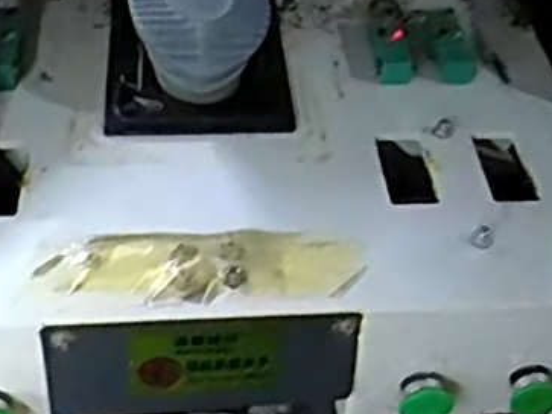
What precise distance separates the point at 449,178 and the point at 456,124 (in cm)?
6.4

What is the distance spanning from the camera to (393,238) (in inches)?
25.62

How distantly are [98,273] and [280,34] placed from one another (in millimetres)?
316

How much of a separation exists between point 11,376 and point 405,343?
26.7 cm

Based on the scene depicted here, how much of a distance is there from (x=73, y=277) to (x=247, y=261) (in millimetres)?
114

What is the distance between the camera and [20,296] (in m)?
0.60

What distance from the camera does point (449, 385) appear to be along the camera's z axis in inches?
26.50

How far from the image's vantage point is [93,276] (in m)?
0.61

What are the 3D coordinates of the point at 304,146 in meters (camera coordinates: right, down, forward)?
(0.023, -0.047, 0.717)

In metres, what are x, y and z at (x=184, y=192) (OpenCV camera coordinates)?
(-0.067, -0.011, 0.676)

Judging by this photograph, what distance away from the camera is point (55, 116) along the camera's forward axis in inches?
28.41

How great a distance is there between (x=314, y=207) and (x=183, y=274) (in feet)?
0.36

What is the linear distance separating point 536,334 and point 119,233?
0.993 ft

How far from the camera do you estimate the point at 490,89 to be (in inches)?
30.49

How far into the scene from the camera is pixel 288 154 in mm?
712

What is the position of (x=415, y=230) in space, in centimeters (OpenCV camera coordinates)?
(10.1, 1.7, 65.8)

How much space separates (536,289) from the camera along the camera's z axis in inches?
24.57

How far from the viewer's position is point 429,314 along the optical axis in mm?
618
